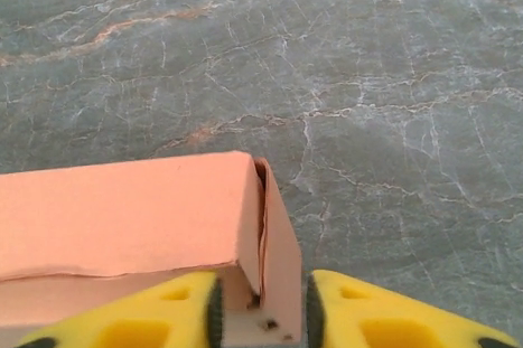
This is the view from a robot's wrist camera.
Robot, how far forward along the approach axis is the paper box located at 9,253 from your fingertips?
Roughly 21mm ahead of the tips.
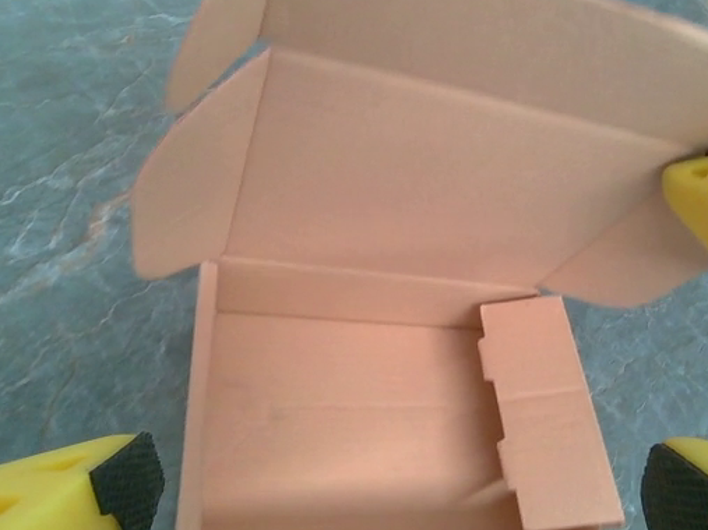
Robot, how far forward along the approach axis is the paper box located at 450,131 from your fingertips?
Roughly 84mm ahead of the tips.
